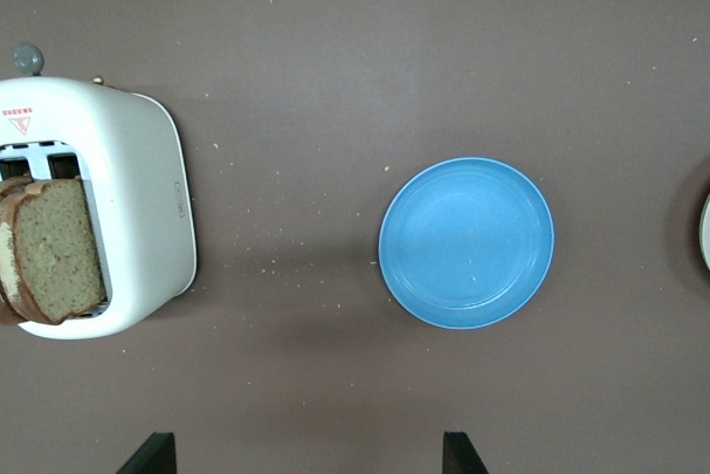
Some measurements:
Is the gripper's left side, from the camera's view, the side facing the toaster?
Yes.
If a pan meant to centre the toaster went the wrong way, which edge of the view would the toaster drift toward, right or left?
Left.
